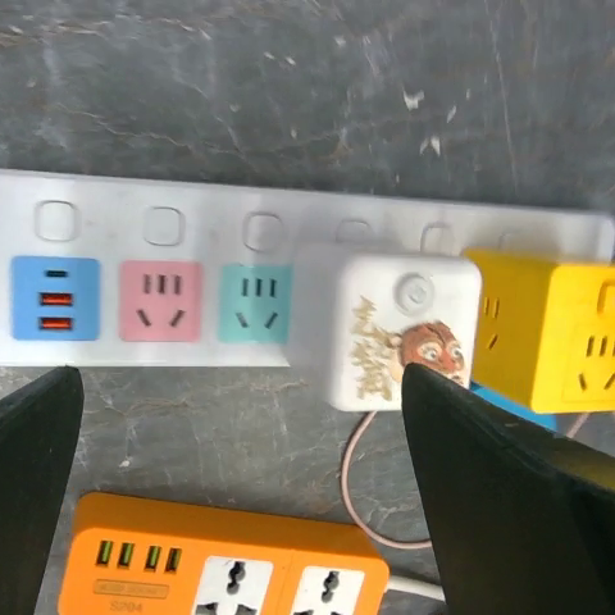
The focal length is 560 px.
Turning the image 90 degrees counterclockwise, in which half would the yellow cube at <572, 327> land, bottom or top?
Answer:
top
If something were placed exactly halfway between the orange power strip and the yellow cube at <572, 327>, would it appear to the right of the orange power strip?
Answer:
yes
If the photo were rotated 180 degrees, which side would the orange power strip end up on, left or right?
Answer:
right
